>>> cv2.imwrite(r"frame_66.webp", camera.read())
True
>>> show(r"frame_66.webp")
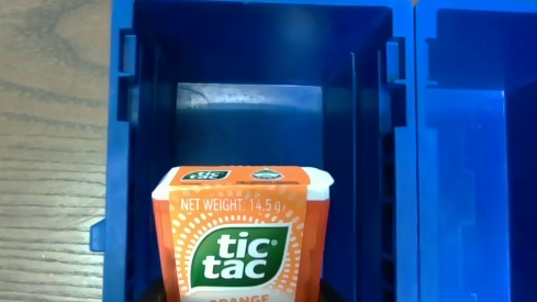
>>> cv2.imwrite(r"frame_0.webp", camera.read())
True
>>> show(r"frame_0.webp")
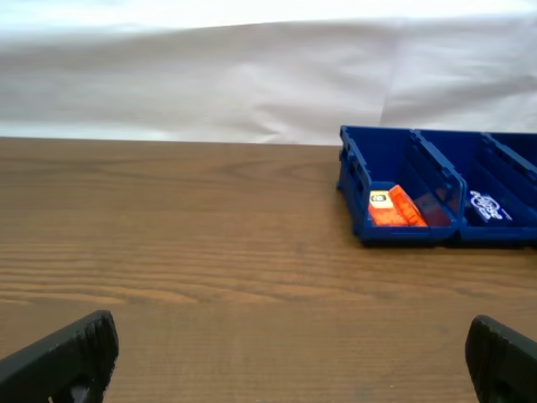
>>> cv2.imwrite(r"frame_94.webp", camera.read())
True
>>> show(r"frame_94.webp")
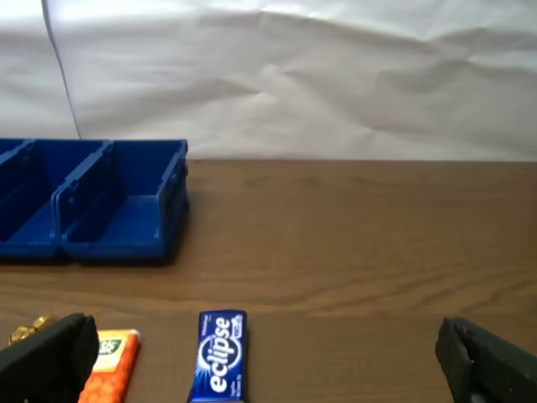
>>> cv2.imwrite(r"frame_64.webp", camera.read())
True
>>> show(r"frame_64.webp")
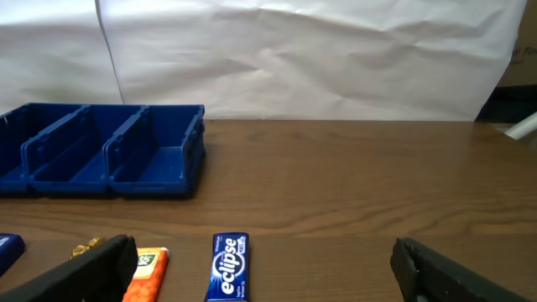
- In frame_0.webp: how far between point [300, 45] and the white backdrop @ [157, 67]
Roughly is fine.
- around 220 millimetres
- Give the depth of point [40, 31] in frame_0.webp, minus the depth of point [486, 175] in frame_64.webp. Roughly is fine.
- 92 millimetres
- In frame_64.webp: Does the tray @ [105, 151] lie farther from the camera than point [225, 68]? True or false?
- false
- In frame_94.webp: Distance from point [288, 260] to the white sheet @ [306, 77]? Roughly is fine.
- around 302 millimetres
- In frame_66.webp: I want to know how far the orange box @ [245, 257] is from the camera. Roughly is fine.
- around 75 millimetres
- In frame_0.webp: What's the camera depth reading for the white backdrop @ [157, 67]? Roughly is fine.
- around 564 millimetres
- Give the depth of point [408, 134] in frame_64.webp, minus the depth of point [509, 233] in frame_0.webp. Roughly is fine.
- 196 millimetres
